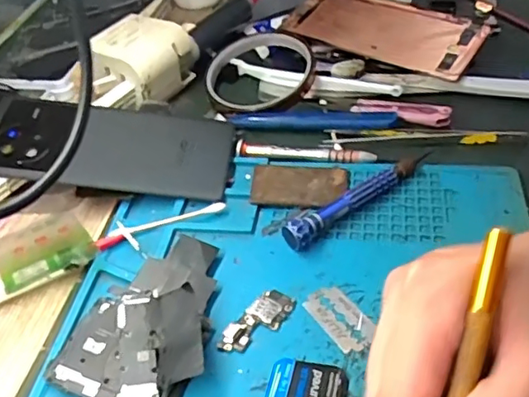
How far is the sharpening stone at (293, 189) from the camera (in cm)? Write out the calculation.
Endpoints: (251, 185), (348, 189)
Actual size ≈ 6.2 cm
Size in pixels = √((348 - 251)² + (189 - 185)²) = 97 px
Focal length ≈ 580 px
Depth = focal length × actual size / size in pixels = 580 × 6.2 / 97 = 37.1 cm
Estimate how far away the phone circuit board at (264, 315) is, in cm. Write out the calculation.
Endpoints: (225, 352), (286, 295)
Actual size ≈ 4.3 cm
Size in pixels = √((286 - 225)² + (352 - 295)²) = 83 px
Depth = focal length × actual size / size in pixels = 580 × 4.3 / 83 = 30.0 cm
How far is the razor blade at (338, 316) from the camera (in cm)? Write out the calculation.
Endpoints: (316, 290), (368, 349)
Actual size ≈ 4.0 cm
Size in pixels = √((368 - 316)² + (349 - 290)²) = 79 px
Depth = focal length × actual size / size in pixels = 580 × 4.0 / 79 = 29.4 cm
